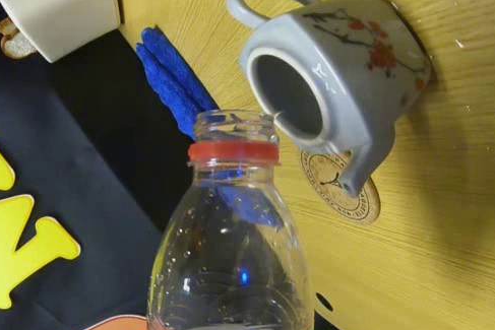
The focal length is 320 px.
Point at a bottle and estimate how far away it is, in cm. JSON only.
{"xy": [231, 317], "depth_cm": 9.1}
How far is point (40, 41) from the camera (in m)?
0.335
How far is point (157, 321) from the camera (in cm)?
9.7
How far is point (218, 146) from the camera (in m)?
0.092
